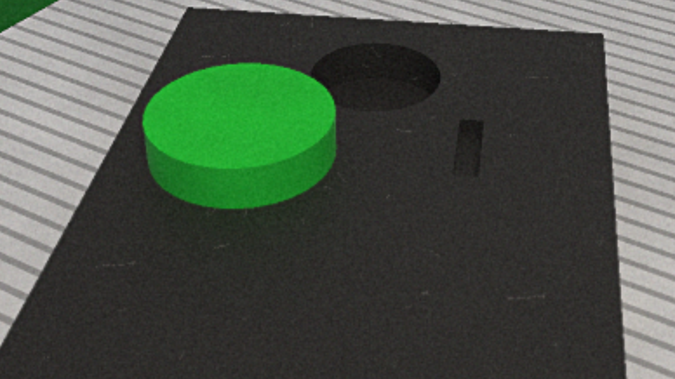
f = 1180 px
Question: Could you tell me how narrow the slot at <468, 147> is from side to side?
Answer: 7 millimeters.

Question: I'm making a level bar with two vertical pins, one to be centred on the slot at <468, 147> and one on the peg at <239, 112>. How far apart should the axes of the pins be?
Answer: 62 millimeters.

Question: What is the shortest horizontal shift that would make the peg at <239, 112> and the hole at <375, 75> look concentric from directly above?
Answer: 54 millimeters.

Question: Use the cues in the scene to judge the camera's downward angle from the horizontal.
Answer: 37°.

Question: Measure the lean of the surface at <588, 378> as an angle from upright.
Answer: 90°.

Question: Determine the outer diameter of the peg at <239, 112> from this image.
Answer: 51 millimeters.

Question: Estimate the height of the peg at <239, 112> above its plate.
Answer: 13 millimeters.

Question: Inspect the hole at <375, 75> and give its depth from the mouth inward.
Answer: 13 millimeters.

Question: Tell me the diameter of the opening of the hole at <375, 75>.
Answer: 40 millimeters.

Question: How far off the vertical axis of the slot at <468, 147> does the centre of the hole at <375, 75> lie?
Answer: 46 millimeters.

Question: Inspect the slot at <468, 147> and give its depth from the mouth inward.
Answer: 5 millimeters.

